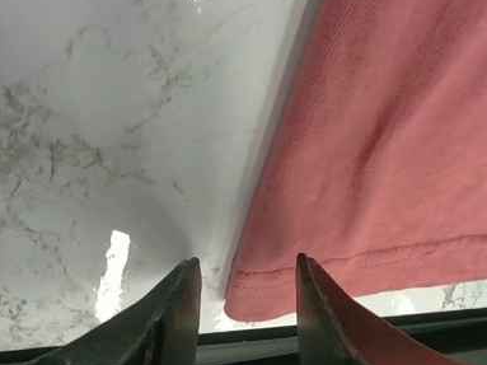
Q: Measured only along the gripper's pointing direction, how far away from the fingertips is the cloth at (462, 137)? Give it in centimeters. Format: JSON
A: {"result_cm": 3.8}
Q: Is the cloth left or right of the gripper, and by how much? Give it in centimeters. Format: JSON Positive means right.
A: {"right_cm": 7.0}
